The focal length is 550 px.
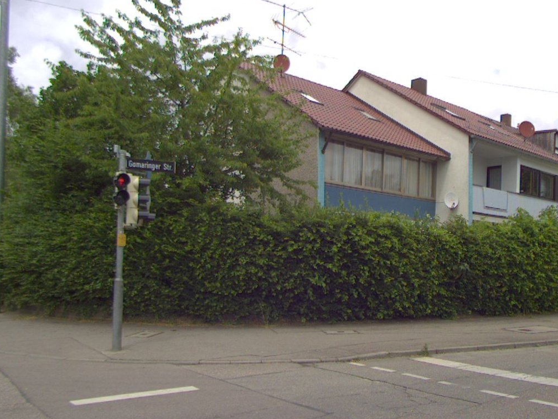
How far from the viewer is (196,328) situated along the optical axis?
12.0 metres

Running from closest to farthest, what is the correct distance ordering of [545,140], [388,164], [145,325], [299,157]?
[145,325], [299,157], [388,164], [545,140]

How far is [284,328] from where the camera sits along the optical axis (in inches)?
468

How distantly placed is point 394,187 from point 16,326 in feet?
46.9

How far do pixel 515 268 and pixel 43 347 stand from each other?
12.2 m

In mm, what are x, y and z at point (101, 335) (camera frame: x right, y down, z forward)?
(-3525, 2428, 10999)

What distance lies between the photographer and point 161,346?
980 cm

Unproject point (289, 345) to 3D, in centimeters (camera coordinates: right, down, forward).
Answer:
(20, 240, 988)

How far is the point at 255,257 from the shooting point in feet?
41.5

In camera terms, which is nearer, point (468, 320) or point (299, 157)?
point (468, 320)

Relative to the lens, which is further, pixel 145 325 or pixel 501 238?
pixel 501 238

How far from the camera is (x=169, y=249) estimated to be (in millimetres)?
12930

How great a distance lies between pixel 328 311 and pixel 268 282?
5.99ft

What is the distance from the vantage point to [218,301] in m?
13.2

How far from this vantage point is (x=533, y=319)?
543 inches

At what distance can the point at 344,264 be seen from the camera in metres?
13.2

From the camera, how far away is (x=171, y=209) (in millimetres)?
13209

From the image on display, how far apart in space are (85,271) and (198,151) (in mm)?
3927

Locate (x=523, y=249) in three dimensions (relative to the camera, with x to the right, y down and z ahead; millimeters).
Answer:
(7019, 1102, 15156)

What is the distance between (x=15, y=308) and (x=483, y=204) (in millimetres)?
17885

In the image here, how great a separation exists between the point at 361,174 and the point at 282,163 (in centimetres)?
520

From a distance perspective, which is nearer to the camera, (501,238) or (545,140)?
(501,238)

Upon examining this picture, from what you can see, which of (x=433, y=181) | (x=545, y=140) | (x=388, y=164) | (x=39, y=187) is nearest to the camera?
(x=39, y=187)
